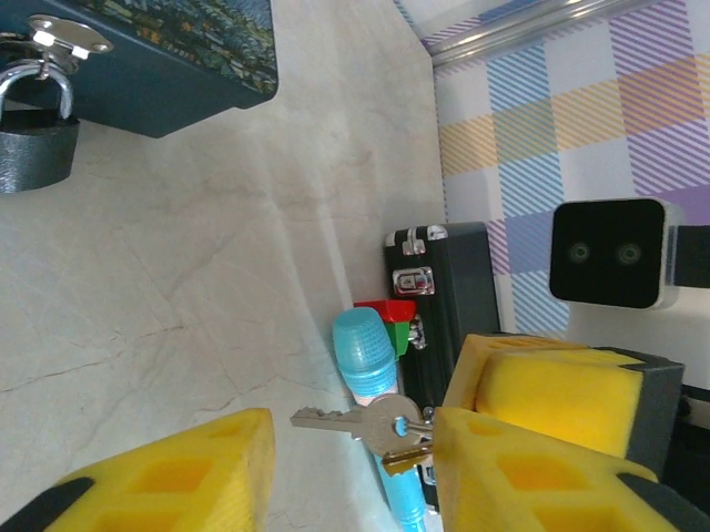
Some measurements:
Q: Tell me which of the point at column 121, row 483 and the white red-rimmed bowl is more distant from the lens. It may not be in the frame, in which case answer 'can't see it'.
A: can't see it
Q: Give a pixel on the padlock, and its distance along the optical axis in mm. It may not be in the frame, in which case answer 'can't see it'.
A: column 33, row 139, 149 millimeters
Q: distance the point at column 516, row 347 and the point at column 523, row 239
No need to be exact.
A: Measured point to point, the point at column 516, row 347 and the point at column 523, row 239 are 585 millimeters apart.
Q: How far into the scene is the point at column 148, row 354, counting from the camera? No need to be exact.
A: The photo places the point at column 148, row 354 at a depth of 208 millimeters.
